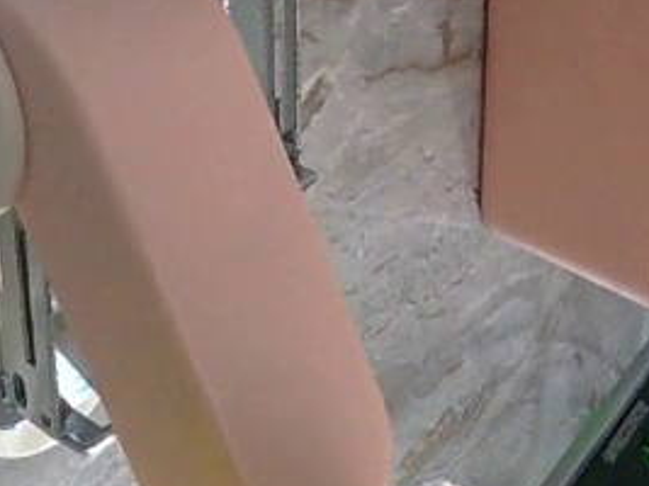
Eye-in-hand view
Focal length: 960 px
the camera and the point at x=412, y=317 less than 10 centimetres apart? No.
Nearer to camera: the point at x=492, y=42, or the point at x=78, y=251? The point at x=78, y=251.
how far away is the point at x=591, y=458 from the camera in this shot
In cm, please. A rough figure will do. Don't use digits. Thirty-nine centimetres.
